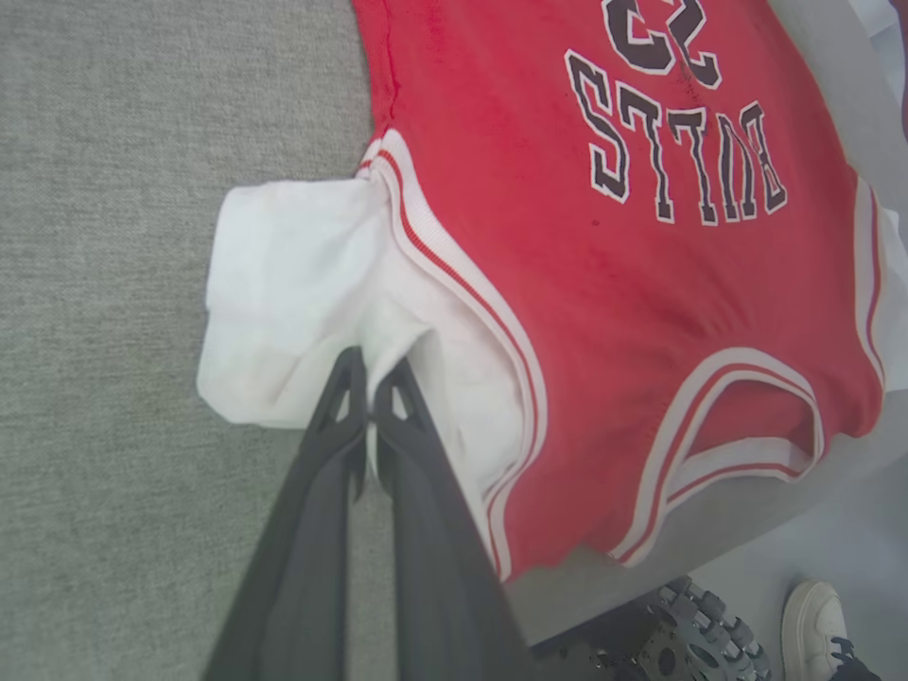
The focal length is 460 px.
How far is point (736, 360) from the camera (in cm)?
21.2
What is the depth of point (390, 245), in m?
0.152
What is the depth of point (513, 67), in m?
0.188
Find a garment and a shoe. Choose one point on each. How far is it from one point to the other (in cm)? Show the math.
Garment: pixel (607, 237), depth ≈ 19.1 cm
Shoe: pixel (817, 649), depth ≈ 58.8 cm
Offset across the image ≈ 68.5 cm
Depth offset = 58.8 − 19.1 = 39.7 cm
Total distance = √(offset across the image² + depth offset²) = √(68.5² + 39.7²) = 79.2 cm
